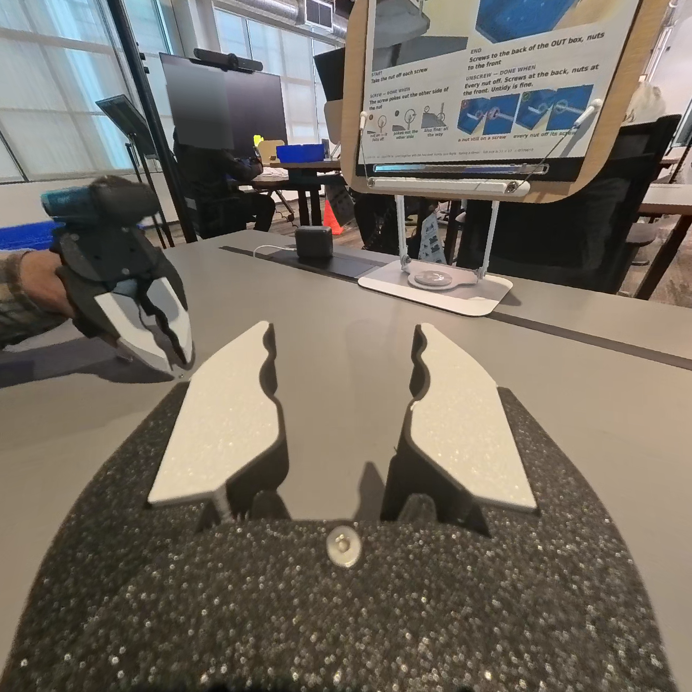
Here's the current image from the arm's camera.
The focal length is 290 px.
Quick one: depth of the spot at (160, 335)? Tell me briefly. Measured from the camera, the spot at (160, 335) is 38.6 centimetres away.
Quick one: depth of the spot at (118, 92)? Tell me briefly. Measured from the camera, the spot at (118, 92) is 390.1 centimetres away.
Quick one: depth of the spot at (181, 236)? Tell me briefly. Measured from the camera, the spot at (181, 236) is 419.7 centimetres away.
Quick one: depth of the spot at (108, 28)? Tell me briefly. Measured from the camera, the spot at (108, 28) is 364.3 centimetres away.
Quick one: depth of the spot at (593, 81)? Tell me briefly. Measured from the camera, the spot at (593, 81) is 28.1 centimetres away.
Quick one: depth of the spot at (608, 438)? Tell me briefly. Measured from the camera, the spot at (608, 438) is 23.3 centimetres away.
